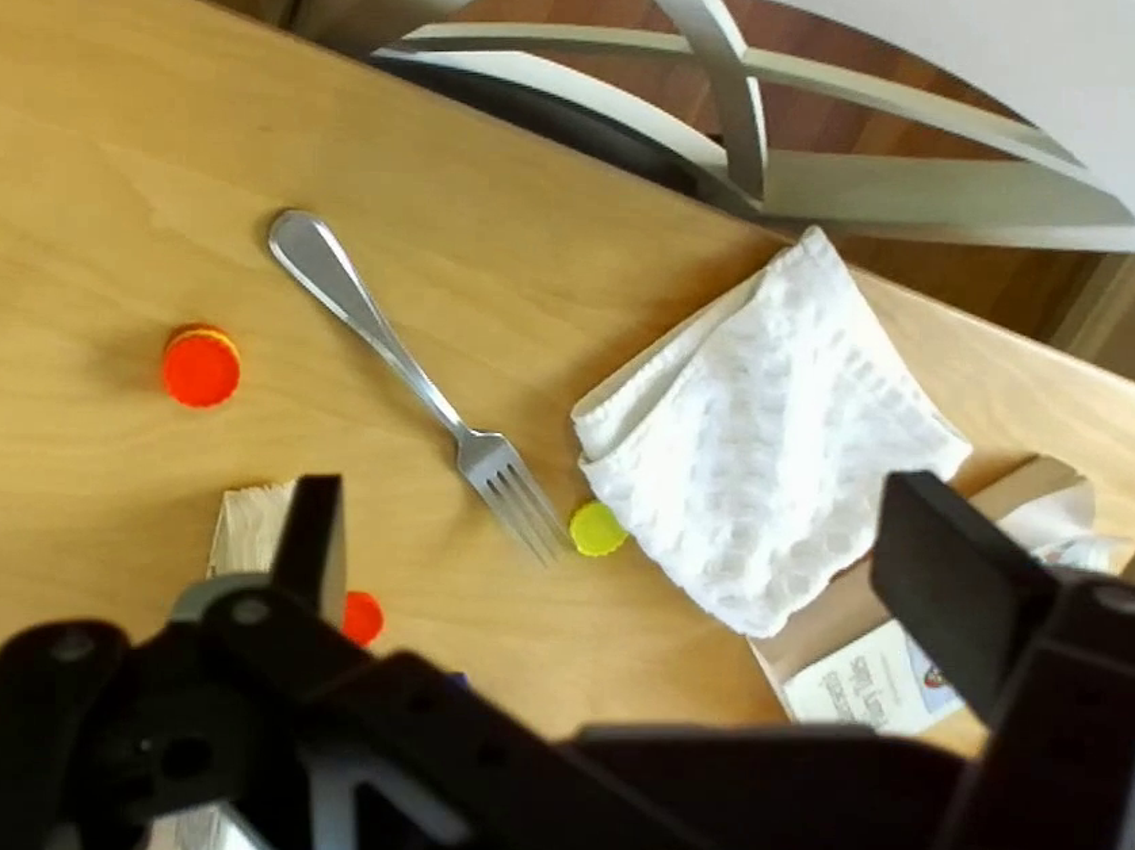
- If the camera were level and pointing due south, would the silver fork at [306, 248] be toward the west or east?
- east
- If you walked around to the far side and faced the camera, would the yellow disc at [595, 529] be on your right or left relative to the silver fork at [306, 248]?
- left
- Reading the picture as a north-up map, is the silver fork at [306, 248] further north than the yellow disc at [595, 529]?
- yes
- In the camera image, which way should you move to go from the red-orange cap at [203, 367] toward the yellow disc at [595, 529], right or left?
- right
